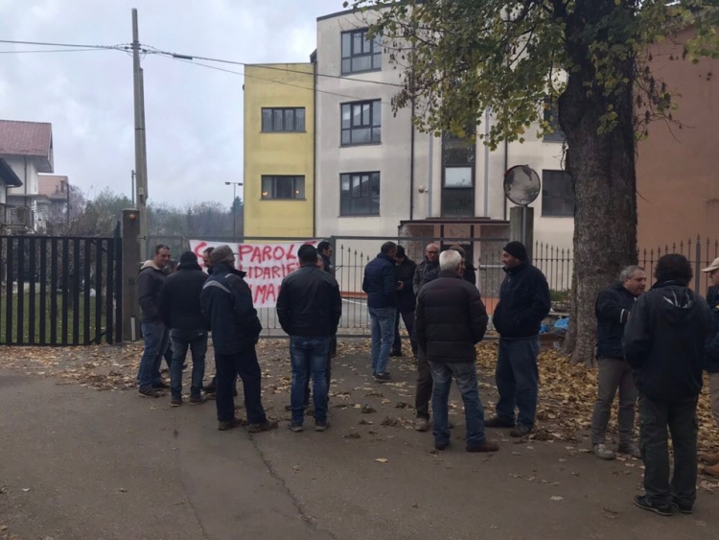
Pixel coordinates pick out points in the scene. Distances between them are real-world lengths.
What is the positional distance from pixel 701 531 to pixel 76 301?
34.9 feet

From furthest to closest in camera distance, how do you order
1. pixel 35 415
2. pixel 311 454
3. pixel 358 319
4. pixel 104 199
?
pixel 104 199, pixel 358 319, pixel 35 415, pixel 311 454

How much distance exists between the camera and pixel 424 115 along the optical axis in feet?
44.5

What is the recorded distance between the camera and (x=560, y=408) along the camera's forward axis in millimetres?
8227

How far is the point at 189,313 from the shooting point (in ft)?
26.3

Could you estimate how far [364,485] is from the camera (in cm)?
545

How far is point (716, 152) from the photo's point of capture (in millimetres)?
16562

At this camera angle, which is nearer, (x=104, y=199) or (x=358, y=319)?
(x=358, y=319)

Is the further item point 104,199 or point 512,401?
point 104,199

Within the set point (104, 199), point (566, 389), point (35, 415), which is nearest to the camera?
point (35, 415)

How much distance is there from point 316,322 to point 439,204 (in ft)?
80.1

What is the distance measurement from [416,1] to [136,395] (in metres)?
7.52

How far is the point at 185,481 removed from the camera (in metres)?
5.53

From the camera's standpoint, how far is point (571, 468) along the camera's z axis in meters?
5.91

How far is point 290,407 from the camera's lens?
746 cm

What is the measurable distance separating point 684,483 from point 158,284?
254 inches

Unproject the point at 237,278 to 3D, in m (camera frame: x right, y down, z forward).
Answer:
(-1.29, 0.09, 7.11)

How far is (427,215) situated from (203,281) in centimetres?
2343

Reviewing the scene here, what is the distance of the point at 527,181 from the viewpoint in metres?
9.55

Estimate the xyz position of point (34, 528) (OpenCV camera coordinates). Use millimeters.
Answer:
(-2220, 1765, 4605)

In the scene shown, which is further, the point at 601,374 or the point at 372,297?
the point at 372,297

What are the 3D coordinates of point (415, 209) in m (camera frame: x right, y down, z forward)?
(2.58, -2.77, 30.92)

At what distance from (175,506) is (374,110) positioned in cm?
2841
